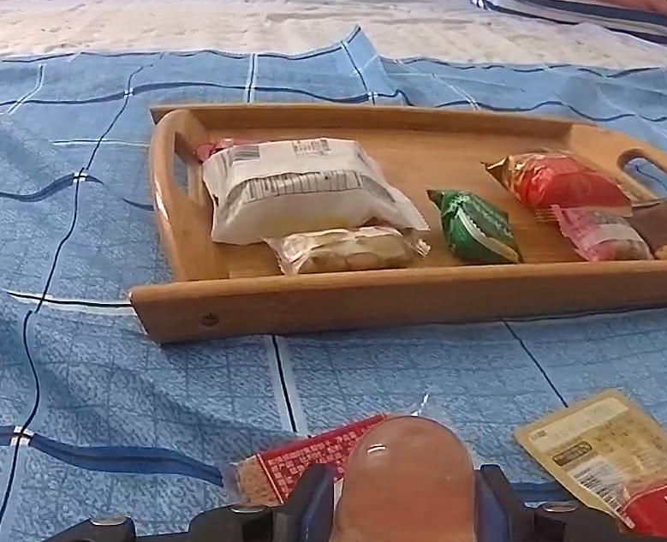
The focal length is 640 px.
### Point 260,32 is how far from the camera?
84.4 cm.

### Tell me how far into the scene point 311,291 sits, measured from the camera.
25.6 cm.

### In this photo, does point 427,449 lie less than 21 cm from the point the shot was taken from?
Yes.

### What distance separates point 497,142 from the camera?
48.6 cm.

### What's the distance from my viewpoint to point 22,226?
32.4 cm.

